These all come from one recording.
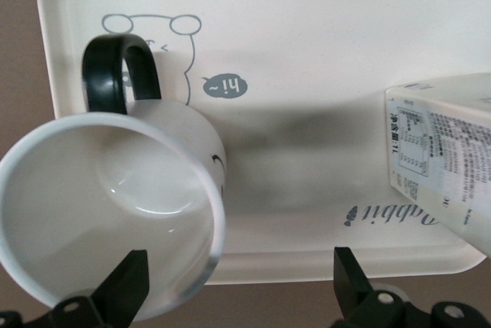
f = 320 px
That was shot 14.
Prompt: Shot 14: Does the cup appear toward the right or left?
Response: Left

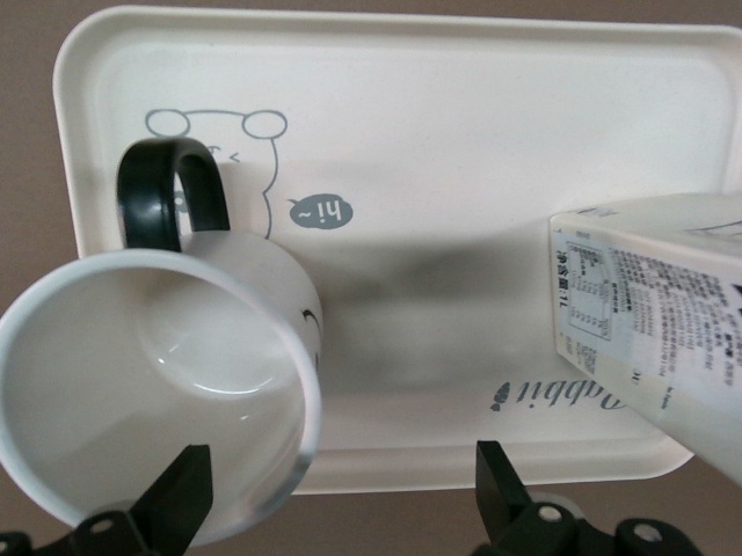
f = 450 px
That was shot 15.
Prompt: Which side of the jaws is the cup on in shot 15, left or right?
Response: Left

